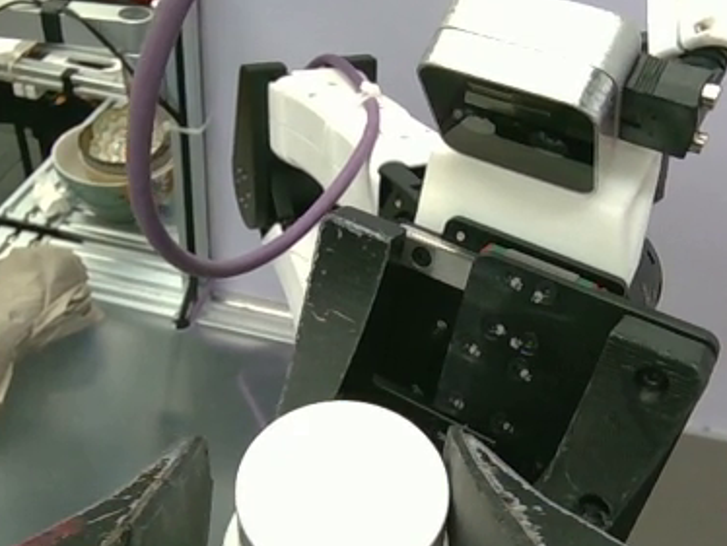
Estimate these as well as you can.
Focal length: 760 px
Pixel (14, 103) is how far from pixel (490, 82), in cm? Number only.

136.5

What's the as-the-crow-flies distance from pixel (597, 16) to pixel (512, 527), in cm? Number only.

11.0

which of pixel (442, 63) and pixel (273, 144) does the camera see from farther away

pixel (273, 144)

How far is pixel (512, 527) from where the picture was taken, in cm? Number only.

9.6

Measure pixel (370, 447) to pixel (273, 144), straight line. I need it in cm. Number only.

39.4

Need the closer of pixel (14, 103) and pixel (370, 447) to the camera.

pixel (370, 447)

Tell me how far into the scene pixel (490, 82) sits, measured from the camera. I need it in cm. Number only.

16.4

